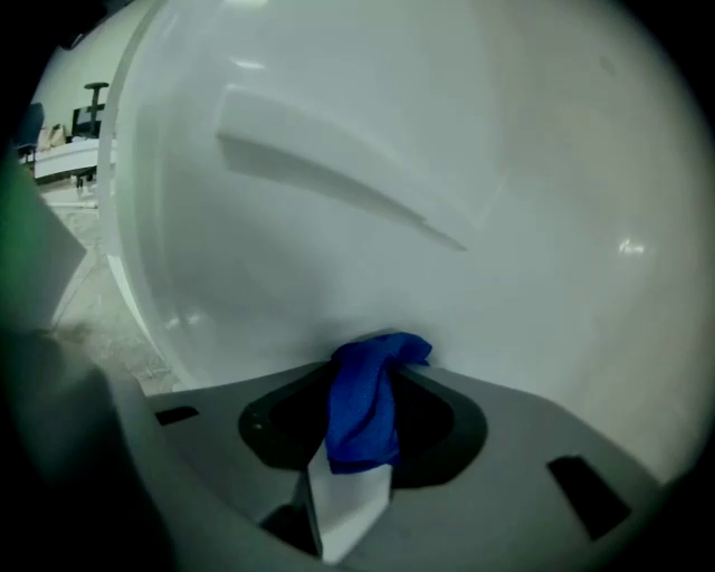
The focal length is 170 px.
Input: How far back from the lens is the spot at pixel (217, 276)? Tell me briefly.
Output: Approximately 0.081 m.
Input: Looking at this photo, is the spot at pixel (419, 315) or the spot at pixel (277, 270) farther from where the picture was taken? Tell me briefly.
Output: The spot at pixel (419, 315) lies farther out.
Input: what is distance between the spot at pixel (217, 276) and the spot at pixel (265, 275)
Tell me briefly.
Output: Around 0.030 m, point to point.
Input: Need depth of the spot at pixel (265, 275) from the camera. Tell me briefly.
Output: About 0.090 m.
